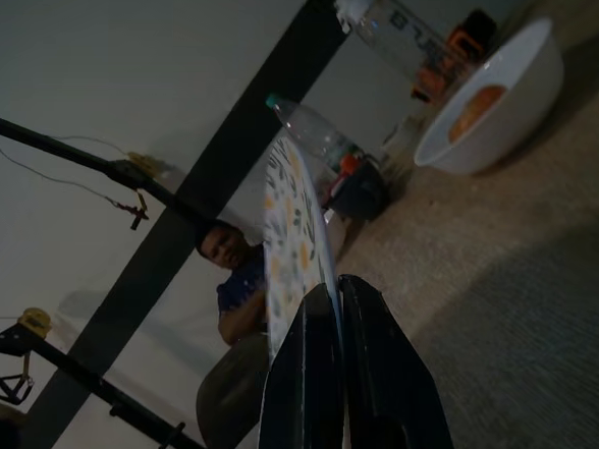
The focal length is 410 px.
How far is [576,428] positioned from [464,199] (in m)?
0.253

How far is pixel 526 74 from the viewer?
0.947 ft

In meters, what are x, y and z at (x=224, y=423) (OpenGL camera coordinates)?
(-0.180, -0.481, -0.999)

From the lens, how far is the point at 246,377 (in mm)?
978

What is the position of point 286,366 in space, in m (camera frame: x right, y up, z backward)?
(-0.002, -0.026, -0.075)

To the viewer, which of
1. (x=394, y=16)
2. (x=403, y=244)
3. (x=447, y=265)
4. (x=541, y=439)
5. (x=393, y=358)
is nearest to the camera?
(x=393, y=358)

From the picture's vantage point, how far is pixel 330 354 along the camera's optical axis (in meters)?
0.076

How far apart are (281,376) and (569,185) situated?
0.232 metres

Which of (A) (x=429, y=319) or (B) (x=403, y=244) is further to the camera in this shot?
(B) (x=403, y=244)

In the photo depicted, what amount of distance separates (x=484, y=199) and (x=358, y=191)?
0.275 meters

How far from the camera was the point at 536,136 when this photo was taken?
310mm

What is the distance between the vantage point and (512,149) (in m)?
0.314

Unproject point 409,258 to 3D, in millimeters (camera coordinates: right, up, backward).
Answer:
(104, -32, -387)

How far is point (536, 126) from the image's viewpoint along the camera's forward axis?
0.308 meters

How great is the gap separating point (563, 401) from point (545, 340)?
31mm

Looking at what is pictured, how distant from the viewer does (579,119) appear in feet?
0.901

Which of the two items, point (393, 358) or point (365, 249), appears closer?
point (393, 358)

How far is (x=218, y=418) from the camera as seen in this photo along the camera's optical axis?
3.316 ft

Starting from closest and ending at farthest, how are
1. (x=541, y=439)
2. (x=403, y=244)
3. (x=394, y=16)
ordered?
(x=541, y=439)
(x=403, y=244)
(x=394, y=16)

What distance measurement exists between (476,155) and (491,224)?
5.8 cm

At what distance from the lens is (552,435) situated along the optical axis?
14.1 centimetres

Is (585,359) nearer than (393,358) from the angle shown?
No
